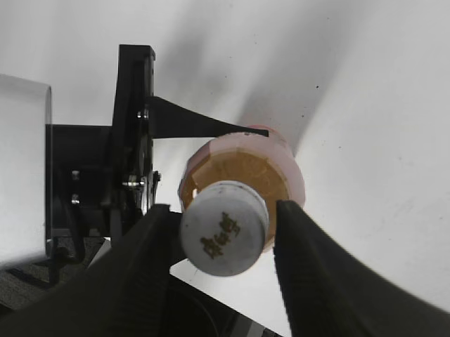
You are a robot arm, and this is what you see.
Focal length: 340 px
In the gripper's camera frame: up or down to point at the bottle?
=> Up
